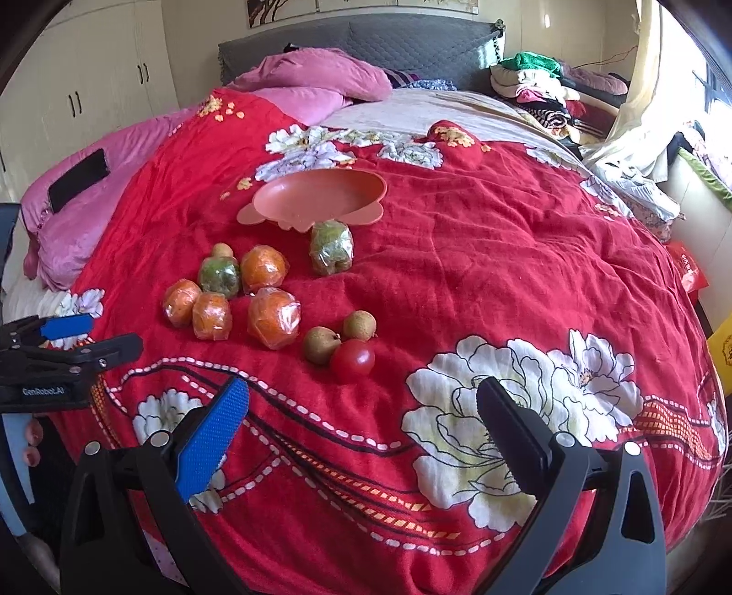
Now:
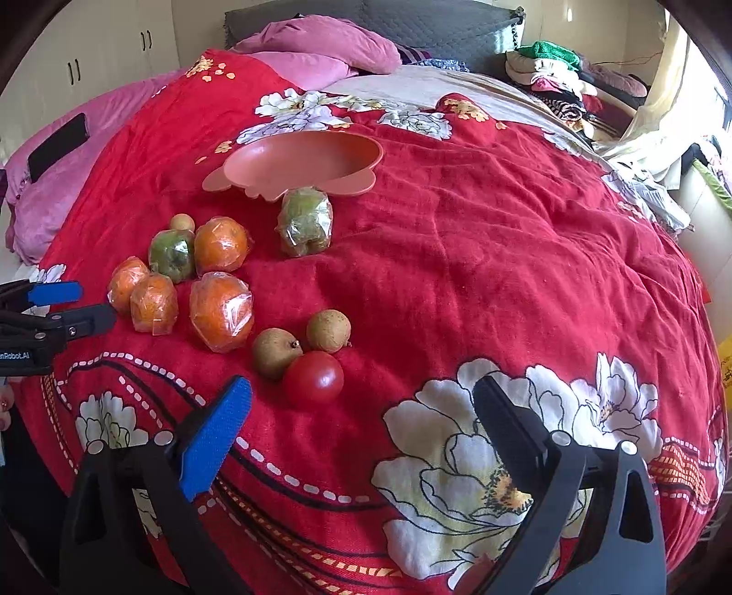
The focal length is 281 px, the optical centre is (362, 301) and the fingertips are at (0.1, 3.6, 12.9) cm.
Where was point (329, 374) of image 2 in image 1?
[364, 354]
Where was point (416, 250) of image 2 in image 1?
[419, 264]
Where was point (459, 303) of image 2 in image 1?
[454, 299]
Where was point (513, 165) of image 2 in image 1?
[496, 186]
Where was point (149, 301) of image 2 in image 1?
[211, 313]
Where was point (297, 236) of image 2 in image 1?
[327, 259]
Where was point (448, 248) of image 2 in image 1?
[443, 260]
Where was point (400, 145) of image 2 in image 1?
[400, 177]
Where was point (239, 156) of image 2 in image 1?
[264, 194]
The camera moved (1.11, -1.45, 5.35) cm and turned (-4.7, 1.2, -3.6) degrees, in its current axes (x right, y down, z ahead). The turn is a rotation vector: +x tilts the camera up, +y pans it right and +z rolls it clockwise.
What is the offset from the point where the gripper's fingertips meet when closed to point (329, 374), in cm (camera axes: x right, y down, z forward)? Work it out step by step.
Match in image 1: (364, 354)
Lens distortion: small
Without the rotation = (364, 354) rotated by (4.7, -1.2, 3.6) degrees = (356, 330)
Shift in y = 330 - 374 = -44 px
Pixels from centre = 330 - 301 = 29 px
Depth = (focal length * move down - pixels from centre * move ahead) / shift = (281 * (-1.45) - 29 * 5.35) / (-44) = (-407.45 - 155.15) / (-44) = -562.6 / (-44) = 12.8 cm
Right of the camera = (x - centre x) * depth / focal length = (329 - 362) * 12.8 / 281 = -1.5 cm
Down from the camera = (y - centre y) * depth / focal length = (374 - 301) * 12.8 / 281 = 3.3 cm
From the fingertips = (right, down, depth) - fingertips = (-1.5, 3.3, 12.8) - (0.1, 3.6, 12.9) = (-1.6, -0.3, -0.1) cm
Between the fingers? yes
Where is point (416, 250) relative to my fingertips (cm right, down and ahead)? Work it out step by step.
Match in image 1: (419, 264)
Lens distortion: small
Without the rotation = (419, 264) rotated by (4.7, -1.2, 3.6) degrees = (417, 244)
Shift in y = 244 - 250 = -6 px, too small to triangulate
Depth by eye: about 17.0 cm
Right of the camera = (x - centre x) * depth / focal length = (416 - 362) * 17.0 / 281 = 3.3 cm
Down from the camera = (y - centre y) * depth / focal length = (250 - 301) * 17.0 / 281 = -3.1 cm
From the fingertips = (right, down, depth) - fingertips = (3.3, -3.1, 17.0) - (0.1, 3.6, 12.9) = (3.2, -6.7, 4.1) cm
Between the fingers? no
